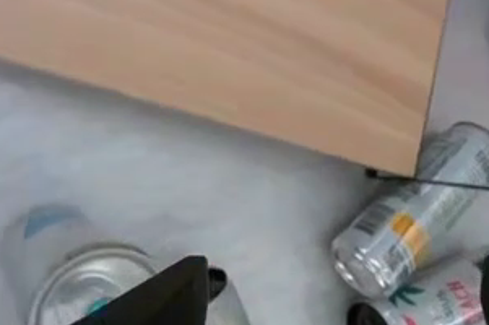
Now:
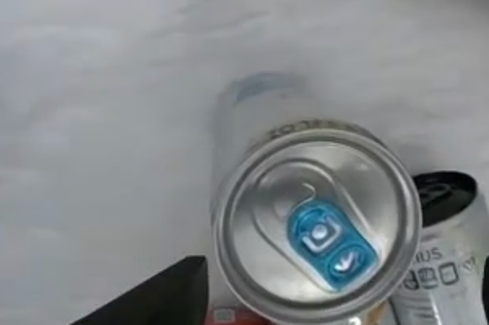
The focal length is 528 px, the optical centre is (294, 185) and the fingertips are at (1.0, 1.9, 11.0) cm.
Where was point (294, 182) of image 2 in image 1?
[88, 289]
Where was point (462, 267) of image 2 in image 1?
out of view
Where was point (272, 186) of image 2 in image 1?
[71, 293]
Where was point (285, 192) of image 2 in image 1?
[82, 297]
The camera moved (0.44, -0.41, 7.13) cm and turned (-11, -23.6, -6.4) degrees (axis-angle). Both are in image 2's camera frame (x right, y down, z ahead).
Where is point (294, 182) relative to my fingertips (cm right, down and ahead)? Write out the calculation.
Match in image 1: (88, 289)
Lens distortion: small, but the point shifts too little to triangulate reliably
Depth by eye ≈ 14.3 cm
Right of the camera = (x − centre x) × depth / focal length = (294 − 294) × 14.3 / 528 = 0.0 cm
Down from the camera = (y − centre y) × depth / focal length = (182 − 185) × 14.3 / 528 = -0.1 cm
Offset = (right, down, depth) − fingertips = (0.0, -0.1, 14.3) − (1.0, 1.9, 11.0) = (-1.0, -2.0, 3.3) cm
Would the fingertips close on that exact spot? no
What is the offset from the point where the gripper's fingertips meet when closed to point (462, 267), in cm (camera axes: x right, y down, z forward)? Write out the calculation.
Match in image 1: out of view, so can't triangulate
Depth by eye ≈ 22.8 cm
Right of the camera = (x − centre x) × depth / focal length = (462 − 294) × 22.8 / 528 = 7.3 cm
Down from the camera = (y − centre y) × depth / focal length = (267 − 185) × 22.8 / 528 = 3.5 cm
Offset = (right, down, depth) − fingertips = (7.3, 3.5, 22.8) − (1.0, 1.9, 11.0) = (6.3, 1.6, 11.8) cm
Would the fingertips close on that exact spot? no
